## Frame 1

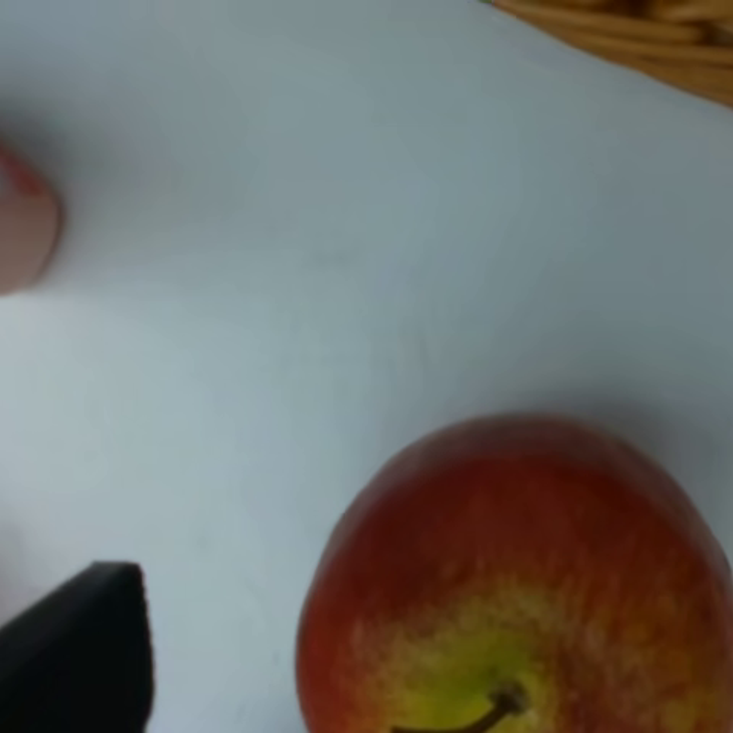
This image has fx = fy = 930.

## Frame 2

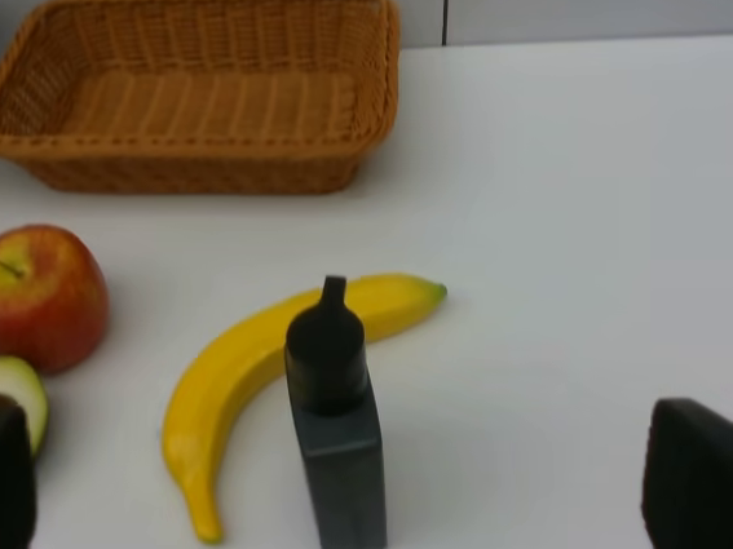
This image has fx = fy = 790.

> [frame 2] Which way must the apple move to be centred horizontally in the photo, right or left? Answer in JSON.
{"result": "right"}
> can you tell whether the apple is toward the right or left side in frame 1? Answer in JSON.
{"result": "right"}
